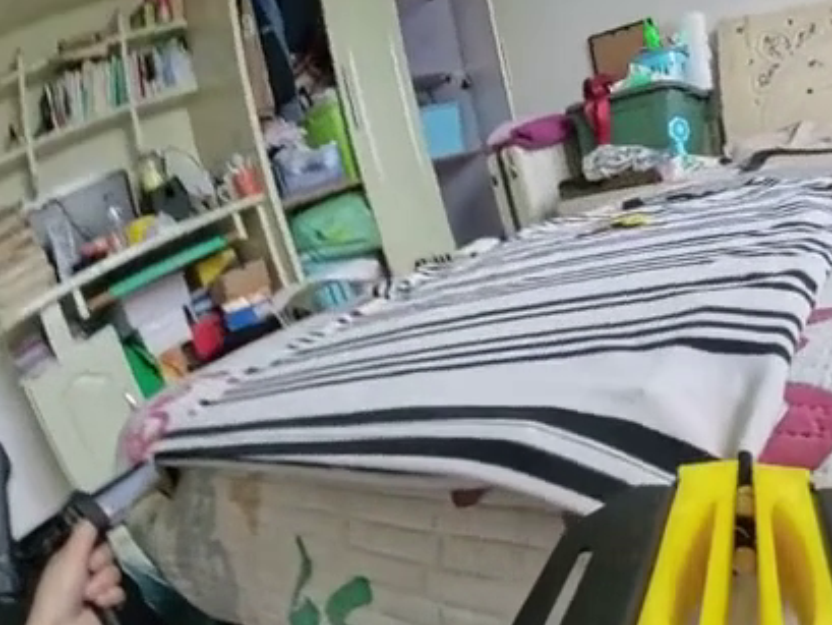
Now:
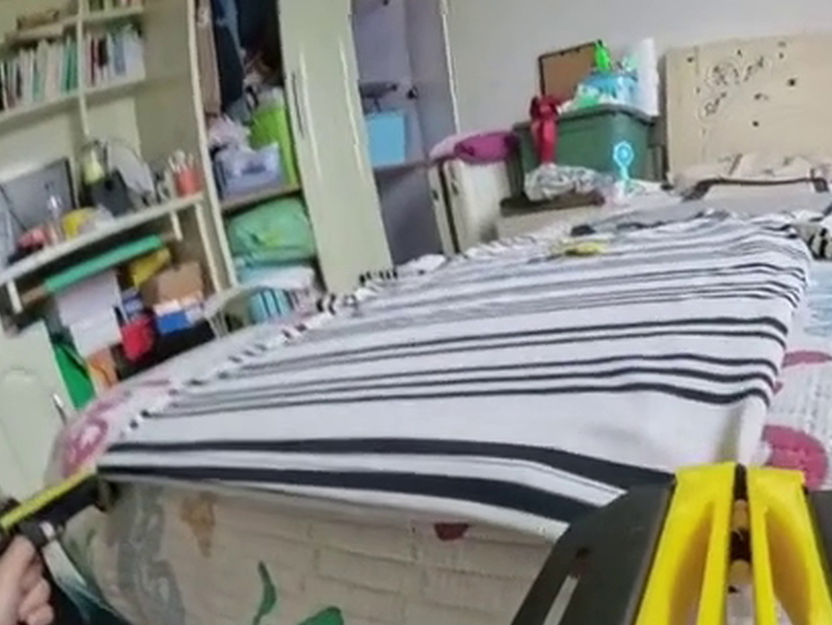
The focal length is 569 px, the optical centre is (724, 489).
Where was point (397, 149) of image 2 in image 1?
[455, 139]
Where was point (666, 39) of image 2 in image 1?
[715, 13]
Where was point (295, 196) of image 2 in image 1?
[357, 190]
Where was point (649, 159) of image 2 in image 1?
[706, 134]
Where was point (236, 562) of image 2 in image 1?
[278, 538]
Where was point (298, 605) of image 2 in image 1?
[331, 576]
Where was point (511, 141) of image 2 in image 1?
[567, 124]
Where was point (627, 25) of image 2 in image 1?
[673, 1]
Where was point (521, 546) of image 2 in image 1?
[534, 513]
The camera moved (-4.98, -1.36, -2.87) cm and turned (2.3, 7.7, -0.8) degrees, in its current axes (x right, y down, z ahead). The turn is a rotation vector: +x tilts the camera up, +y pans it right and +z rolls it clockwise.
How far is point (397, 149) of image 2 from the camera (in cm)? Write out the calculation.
Match in image 1: (455, 139)
Lens distortion: too large to triangulate
Depth by eye ≈ 403.3 cm
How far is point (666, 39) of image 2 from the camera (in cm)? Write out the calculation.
Match in image 1: (715, 13)
Lens distortion: too large to triangulate
Depth by eye ≈ 363.3 cm
